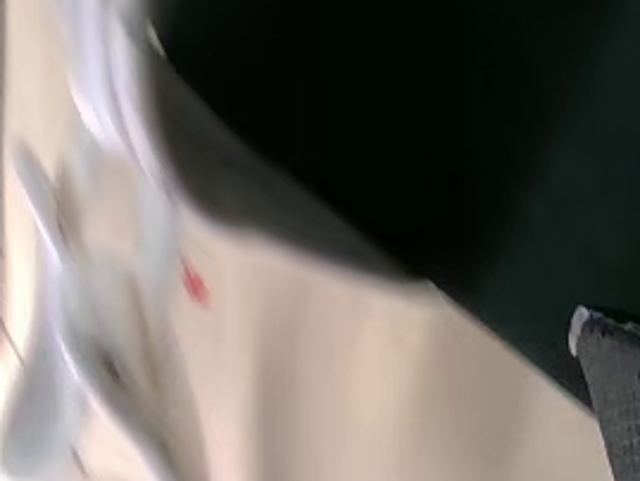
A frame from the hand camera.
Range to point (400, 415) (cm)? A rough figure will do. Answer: 17 cm
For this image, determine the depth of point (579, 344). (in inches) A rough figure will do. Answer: 4 in
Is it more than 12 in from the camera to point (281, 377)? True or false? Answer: False
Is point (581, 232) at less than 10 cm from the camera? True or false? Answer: False
